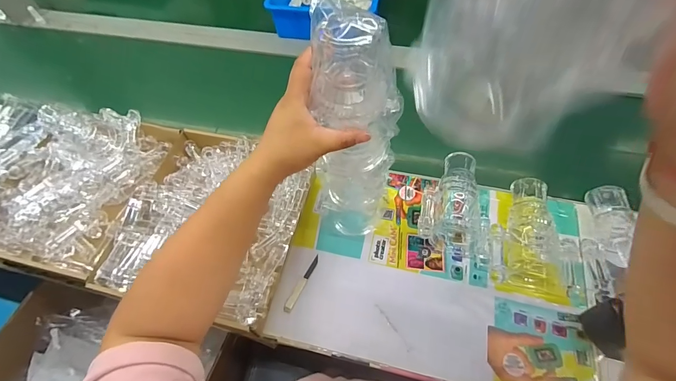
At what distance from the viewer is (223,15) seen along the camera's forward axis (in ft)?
5.05

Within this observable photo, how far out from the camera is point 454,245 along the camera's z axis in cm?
56.6

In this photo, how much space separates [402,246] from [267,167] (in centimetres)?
32.2

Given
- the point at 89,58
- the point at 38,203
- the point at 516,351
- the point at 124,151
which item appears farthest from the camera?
the point at 89,58

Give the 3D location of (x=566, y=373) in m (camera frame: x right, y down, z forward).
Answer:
(0.315, 0.251, 0.470)

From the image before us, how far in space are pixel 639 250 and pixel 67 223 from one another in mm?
757

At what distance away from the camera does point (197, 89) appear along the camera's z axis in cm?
104.8

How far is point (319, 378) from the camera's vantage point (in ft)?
1.90

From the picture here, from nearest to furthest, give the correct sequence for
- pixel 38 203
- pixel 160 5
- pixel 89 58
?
pixel 38 203, pixel 89 58, pixel 160 5

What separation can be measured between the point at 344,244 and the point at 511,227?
0.891 ft

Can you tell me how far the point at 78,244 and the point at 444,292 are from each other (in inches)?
24.27

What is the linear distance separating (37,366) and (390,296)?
2.302 feet

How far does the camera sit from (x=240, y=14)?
1.58 metres

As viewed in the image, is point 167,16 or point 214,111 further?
point 167,16

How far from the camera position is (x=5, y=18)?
3.422ft

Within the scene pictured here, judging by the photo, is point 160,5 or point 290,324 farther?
point 160,5

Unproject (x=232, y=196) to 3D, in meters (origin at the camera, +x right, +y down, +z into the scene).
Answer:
(-0.101, 0.005, 0.327)

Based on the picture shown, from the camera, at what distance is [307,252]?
1.902 feet

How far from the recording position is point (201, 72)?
1.03 m

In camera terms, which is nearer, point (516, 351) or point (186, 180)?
point (516, 351)

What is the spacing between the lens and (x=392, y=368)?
0.49 m

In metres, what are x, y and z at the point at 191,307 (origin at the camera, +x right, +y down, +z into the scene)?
(-0.148, 0.118, 0.345)

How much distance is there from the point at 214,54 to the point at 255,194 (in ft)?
2.76
